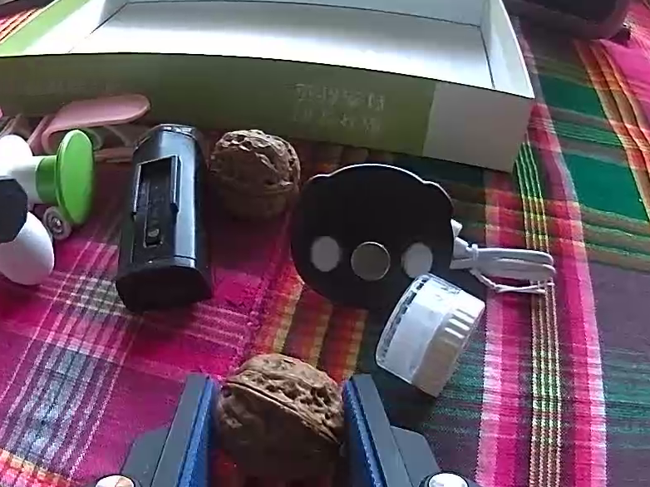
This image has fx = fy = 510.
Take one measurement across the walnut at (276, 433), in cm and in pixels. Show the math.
Physical size ≈ 2.8 cm
Edge pixels: (268, 478), (292, 358)
Size in pixels = √((292 − 268)² + (478 − 358)²) = 122 px
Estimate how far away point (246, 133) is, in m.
0.159
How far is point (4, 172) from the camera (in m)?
0.158
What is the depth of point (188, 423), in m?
0.093
